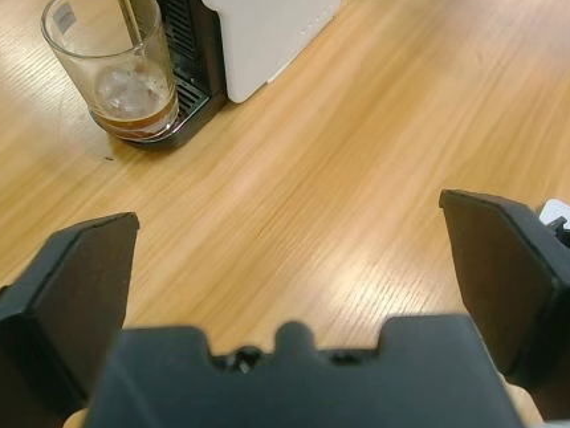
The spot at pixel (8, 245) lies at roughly 295 mm from the camera.
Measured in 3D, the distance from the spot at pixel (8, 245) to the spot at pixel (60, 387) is 271 mm.
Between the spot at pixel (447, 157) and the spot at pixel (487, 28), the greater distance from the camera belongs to the spot at pixel (487, 28).
